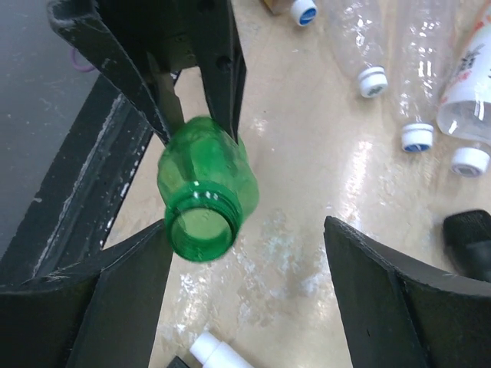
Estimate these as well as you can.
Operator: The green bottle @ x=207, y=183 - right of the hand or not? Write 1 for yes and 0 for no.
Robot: 0
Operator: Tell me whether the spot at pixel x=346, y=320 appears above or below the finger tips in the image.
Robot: The spot at pixel x=346, y=320 appears below the finger tips in the image.
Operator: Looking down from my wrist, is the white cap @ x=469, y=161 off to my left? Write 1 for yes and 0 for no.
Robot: 0
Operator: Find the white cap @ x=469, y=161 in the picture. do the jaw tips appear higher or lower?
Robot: The jaw tips are lower in the picture.
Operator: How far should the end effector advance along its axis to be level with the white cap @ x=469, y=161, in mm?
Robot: Along where the gripper points, the separation between its tips and the white cap @ x=469, y=161 is 119 mm.
